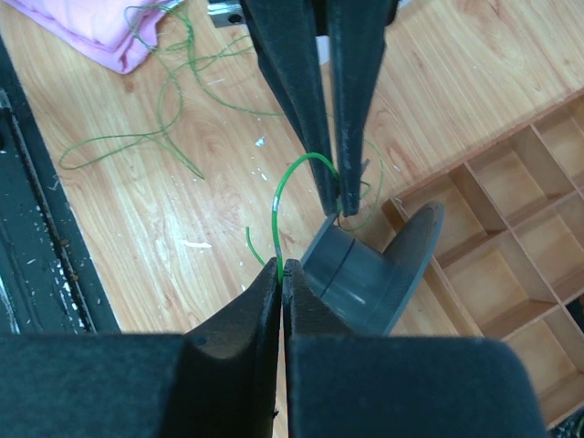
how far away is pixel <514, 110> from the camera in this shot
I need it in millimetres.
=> ~458 mm
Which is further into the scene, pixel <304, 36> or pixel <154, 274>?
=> Pixel <154, 274>
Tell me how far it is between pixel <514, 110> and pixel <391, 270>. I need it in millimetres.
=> ~298 mm
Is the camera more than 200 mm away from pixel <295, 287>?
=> No
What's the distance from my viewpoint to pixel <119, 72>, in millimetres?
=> ~466 mm
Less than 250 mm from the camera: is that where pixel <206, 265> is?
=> No
